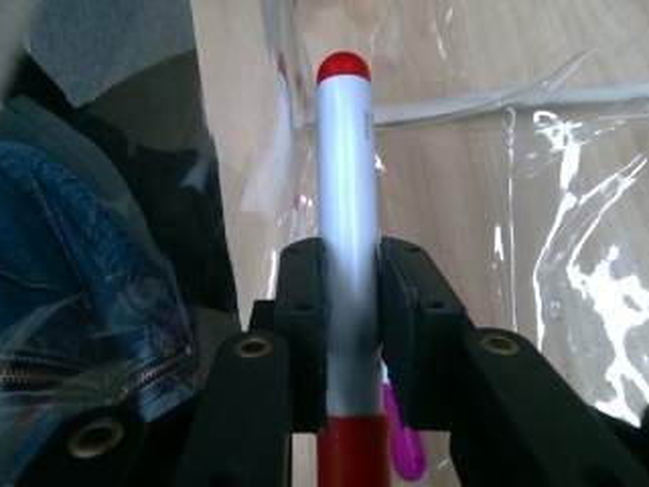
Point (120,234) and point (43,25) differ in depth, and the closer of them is point (120,234).
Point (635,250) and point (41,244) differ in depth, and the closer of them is point (635,250).
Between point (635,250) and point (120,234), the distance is 0.30m.
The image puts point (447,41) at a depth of 0.24m.
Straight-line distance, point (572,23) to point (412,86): 0.09m.
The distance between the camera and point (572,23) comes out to 0.23m.
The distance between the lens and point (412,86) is 0.24m.
